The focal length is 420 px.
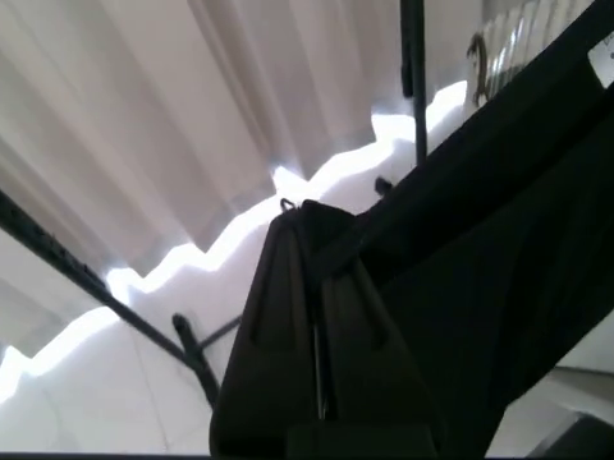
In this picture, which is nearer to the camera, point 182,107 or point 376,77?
point 182,107

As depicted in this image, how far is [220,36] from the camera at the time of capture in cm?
105.0

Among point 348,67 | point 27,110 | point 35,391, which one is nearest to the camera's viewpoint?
point 27,110

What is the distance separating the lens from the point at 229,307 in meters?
1.145

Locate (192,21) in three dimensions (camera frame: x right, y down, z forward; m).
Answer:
(-0.278, -0.506, 0.975)

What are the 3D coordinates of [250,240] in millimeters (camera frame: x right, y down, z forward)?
(-179, 34, 1261)

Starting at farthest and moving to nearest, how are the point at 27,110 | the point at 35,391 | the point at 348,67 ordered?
the point at 348,67 → the point at 35,391 → the point at 27,110

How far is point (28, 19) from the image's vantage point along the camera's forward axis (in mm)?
798

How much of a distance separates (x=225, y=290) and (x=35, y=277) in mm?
590

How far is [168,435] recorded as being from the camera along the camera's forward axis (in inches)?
38.29

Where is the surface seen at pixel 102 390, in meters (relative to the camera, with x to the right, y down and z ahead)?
(-0.552, 0.435, 1.060)

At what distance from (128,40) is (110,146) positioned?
0.930 ft

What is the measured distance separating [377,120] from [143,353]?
3.443ft

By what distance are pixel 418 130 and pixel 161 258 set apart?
2.762 feet

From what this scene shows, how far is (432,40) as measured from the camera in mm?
1418

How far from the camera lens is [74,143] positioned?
1006 millimetres

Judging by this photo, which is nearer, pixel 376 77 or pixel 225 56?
pixel 225 56

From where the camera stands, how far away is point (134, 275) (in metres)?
1.256

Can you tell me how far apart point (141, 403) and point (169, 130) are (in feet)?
2.414

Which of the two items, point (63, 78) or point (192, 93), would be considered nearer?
point (63, 78)

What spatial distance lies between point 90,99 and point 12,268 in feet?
1.859

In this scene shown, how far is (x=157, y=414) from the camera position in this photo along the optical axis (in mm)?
1004

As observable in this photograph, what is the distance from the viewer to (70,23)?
84.0 cm
